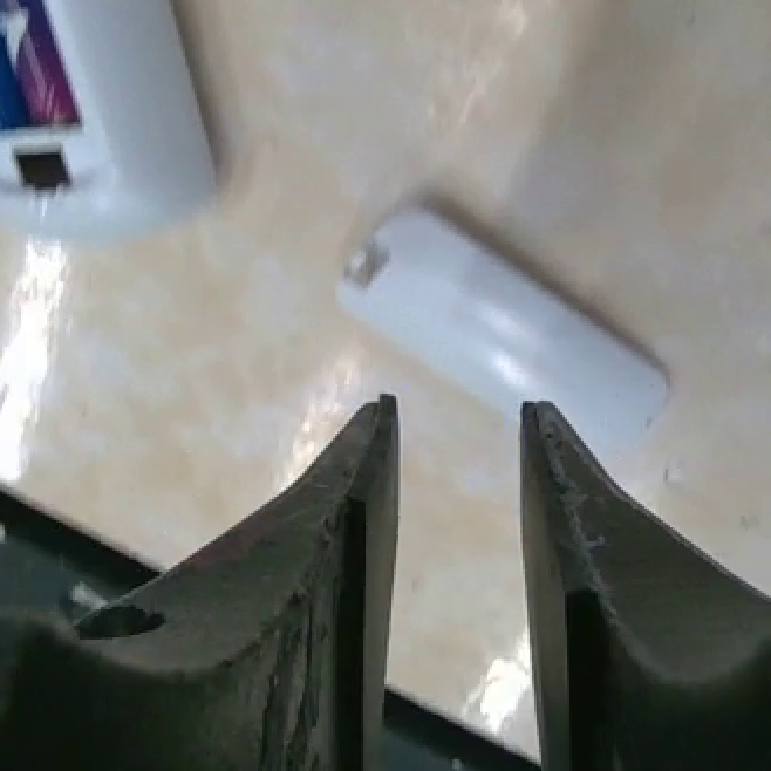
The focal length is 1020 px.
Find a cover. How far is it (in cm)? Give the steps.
Location: (505, 331)
Edges: (366, 235), (643, 435)
Apparent span = √((643 - 366)² + (435 - 235)²) = 342 px
True span ≈ 6.4 cm
Depth = focal length × true span / apparent span = 1020 × 6.4 / 342 = 19.1 cm
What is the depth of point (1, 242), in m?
0.20
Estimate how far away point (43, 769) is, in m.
0.04
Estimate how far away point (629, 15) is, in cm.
15.6
